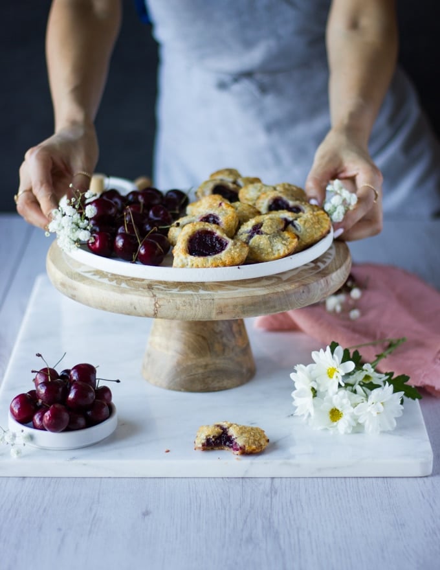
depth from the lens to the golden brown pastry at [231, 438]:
106.3 cm
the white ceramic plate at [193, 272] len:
24.1 cm
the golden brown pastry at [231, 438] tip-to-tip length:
6.8 cm
